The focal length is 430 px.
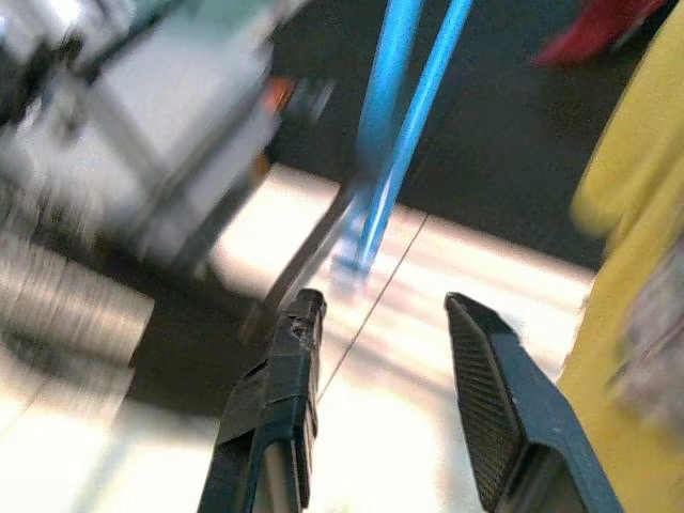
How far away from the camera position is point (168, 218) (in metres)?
0.814

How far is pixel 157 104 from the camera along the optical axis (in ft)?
2.760

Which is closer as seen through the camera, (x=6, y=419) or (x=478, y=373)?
(x=478, y=373)

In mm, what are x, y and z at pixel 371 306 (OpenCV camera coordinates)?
(57, 115, 889)

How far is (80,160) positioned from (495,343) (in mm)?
896

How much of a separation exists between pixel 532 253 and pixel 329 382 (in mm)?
474

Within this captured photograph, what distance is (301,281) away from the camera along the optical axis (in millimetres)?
932

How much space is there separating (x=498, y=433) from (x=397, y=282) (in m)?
0.834

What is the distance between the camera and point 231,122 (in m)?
0.885

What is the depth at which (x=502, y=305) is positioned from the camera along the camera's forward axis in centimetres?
81.6

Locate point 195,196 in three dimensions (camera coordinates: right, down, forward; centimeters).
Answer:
(-30.0, -11.0, 86.2)

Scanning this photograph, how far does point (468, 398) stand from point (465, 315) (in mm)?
19

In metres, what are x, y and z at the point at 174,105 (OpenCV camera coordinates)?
(-0.328, -0.282, 0.829)

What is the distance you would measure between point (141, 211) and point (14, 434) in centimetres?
58.7

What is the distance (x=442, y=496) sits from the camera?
69.0 cm

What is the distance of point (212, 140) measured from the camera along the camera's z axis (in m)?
0.847

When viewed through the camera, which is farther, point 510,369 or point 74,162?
point 74,162

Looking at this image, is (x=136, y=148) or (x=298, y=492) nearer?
(x=298, y=492)

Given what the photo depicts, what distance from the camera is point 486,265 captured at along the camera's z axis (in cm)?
86.8

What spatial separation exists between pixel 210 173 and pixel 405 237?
437 mm

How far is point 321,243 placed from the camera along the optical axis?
94.6cm
